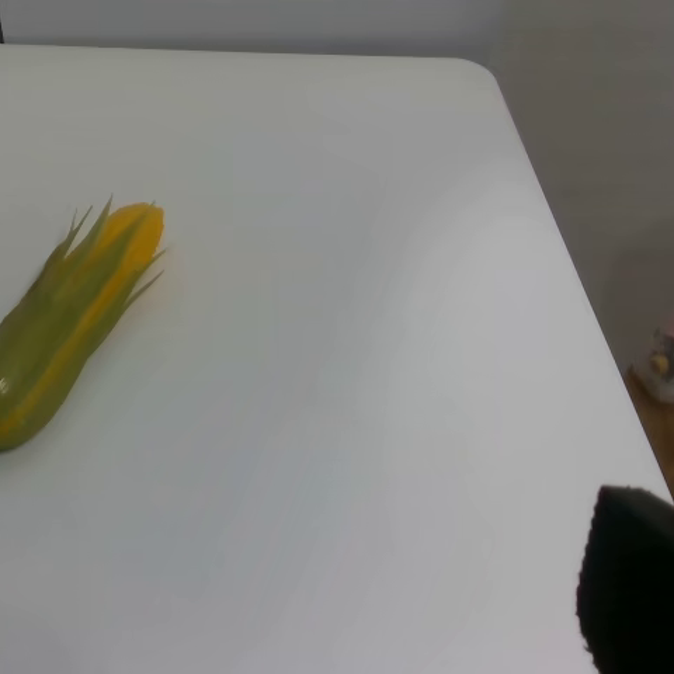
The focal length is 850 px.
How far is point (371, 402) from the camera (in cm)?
48.6
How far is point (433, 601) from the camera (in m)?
0.413
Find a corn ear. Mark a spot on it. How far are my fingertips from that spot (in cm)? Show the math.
Where the fingertips would meet: pixel (253, 551), depth ≈ 12.0 cm
Corn ear: pixel (58, 334), depth ≈ 45.0 cm
Ahead = object depth - fingertip depth = 45.0 - 12.0 = 33.0 cm
Right of the fingertips ≈ -9.6 cm
Down from the fingertips ≈ -3.2 cm
Distance = √(ahead² + right² + down²) = √(33.0² + (-9.6)² + (-3.2)²) = 34.5 cm
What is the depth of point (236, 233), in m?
0.567
